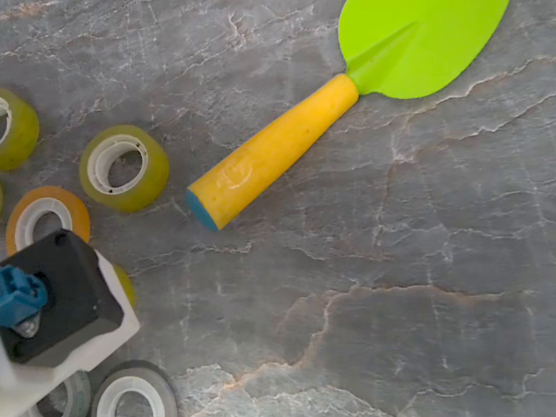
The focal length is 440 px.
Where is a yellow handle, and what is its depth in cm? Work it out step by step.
Location: (227, 189)
Edges: (196, 215), (355, 86)
Apparent size = √((355 - 196)² + (215 - 86)²) = 205 px
True size ≈ 10.4 cm
Distance from the camera = focal length × true size / apparent size = 440 × 10.4 / 205 = 22.3 cm
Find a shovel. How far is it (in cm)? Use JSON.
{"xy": [418, 17], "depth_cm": 23.1}
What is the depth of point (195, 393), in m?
0.234
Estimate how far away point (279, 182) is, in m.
0.243
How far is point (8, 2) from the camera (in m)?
0.314
